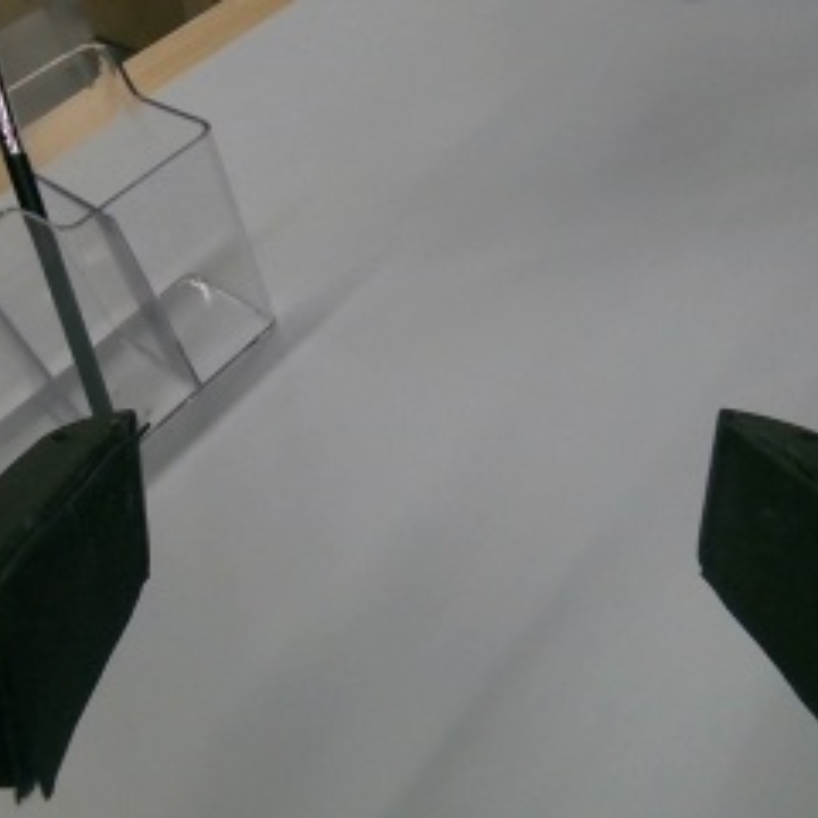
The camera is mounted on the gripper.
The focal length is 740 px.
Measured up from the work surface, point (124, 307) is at 0.05 meters.
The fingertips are 0.11 meters off the work surface.
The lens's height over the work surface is 0.20 meters.
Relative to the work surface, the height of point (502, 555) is 0.00 meters.
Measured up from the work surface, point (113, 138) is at 0.07 meters.
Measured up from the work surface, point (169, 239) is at 0.06 meters.
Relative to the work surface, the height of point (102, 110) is 0.08 meters.
